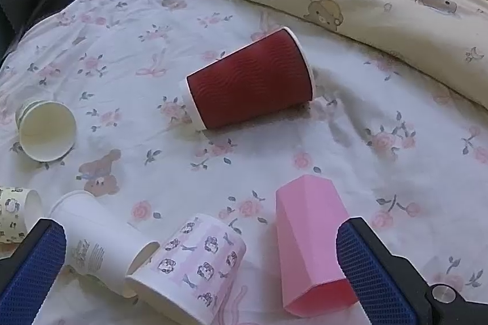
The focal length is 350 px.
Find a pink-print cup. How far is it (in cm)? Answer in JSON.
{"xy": [187, 278], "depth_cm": 21.3}
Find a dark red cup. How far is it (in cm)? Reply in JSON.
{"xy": [263, 79], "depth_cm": 34.3}
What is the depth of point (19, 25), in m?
0.598
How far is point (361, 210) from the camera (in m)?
0.277
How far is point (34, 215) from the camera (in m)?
0.320
